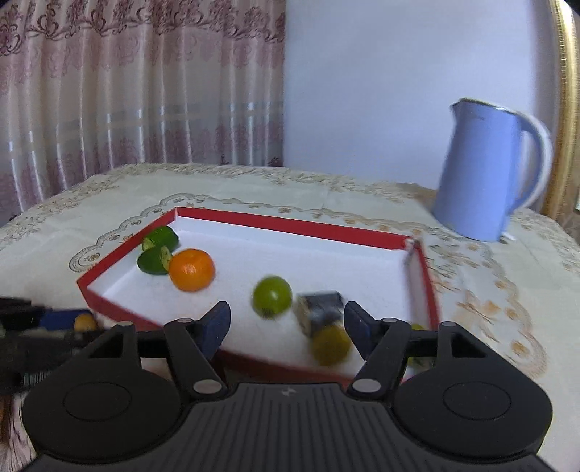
Q: From where the camera stands, is the green tomato near 272,292 or the blue kettle closer?
A: the green tomato
B: the blue kettle
A: A
Q: Is the green tomato near 272,292's width bigger than 7 cm?
A: Yes
B: No
A: B
Q: Kindly provide the distance between the round orange tangerine near 192,269 and the blue kettle near 476,200.
A: 187.0 cm
B: 42.1 cm
C: 88.7 cm
D: 20.0 cm
A: B
